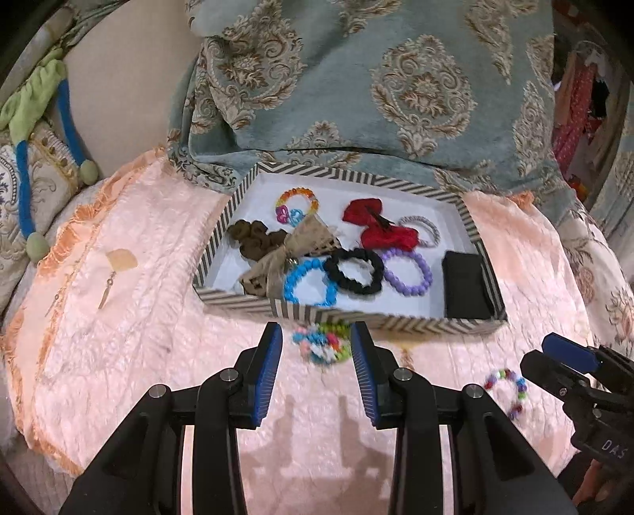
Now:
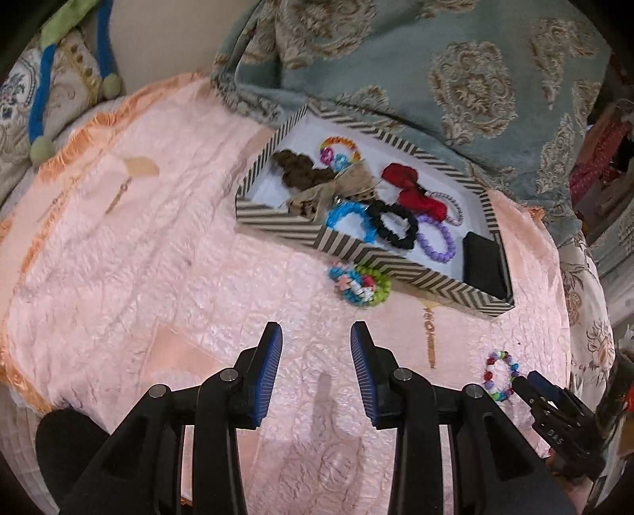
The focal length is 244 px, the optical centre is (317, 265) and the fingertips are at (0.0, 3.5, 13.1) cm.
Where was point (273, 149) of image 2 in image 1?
[226, 223]
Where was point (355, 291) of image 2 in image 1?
[316, 354]
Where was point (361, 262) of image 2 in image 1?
[321, 321]
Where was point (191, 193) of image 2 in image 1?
[162, 284]
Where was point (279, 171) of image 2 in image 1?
[237, 244]
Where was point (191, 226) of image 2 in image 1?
[165, 316]
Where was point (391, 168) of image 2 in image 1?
[352, 207]
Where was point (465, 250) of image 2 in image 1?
[445, 273]
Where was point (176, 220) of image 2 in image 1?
[152, 313]
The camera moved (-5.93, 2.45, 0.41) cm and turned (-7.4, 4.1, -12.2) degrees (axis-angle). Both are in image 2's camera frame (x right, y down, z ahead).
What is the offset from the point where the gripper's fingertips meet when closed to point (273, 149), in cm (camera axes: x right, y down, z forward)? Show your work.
In image 1: (226, 223)
Lens distortion: small
With the camera's turn undone = (226, 223) rotated by (7.4, -4.1, 12.2) degrees = (217, 166)
Disparity in x = 217 - 273 = -56 px
Pixels from centre = 217 - 317 = -100 px
Depth = (focal length · move right - pixels from centre · move ahead) / disparity = (244 · (-5.93) - (-100) · 0.41) / (-56) = (-1446.92 - (-41)) / (-56) = -1405.92 / (-56) = 25.1 cm
Right of the camera ≈ -5.0 cm
Down from the camera ≈ -13.2 cm
Offset = (right, down, depth) - fingertips = (-5.0, -13.2, 25.1) - (0.0, 3.5, 13.1) = (-5.0, -16.7, 12.0) cm
Between the fingers? no
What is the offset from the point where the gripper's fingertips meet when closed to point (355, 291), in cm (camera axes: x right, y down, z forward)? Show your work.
In image 1: (316, 354)
Lens distortion: small
With the camera's turn undone = (316, 354) rotated by (7.4, -4.1, 12.2) degrees = (284, 316)
Disparity in x = 284 - 355 = -71 px
Pixels from centre = 284 - 317 = -33 px
Depth = (focal length · move right - pixels from centre · move ahead) / disparity = (244 · (-5.93) - (-33) · 0.41) / (-71) = (-1446.92 - (-13.53)) / (-71) = -1433.39 / (-71) = 20.2 cm
Right of the camera = (x - centre x) · depth / focal length = (355 - 317) · 20.2 / 244 = 3.1 cm
Down from the camera = (y - centre y) · depth / focal length = (291 - 265) · 20.2 / 244 = 2.2 cm
Offset = (right, down, depth) - fingertips = (3.1, 2.2, 20.2) - (0.0, 3.5, 13.1) = (3.1, -1.3, 7.1) cm
Between the fingers? no
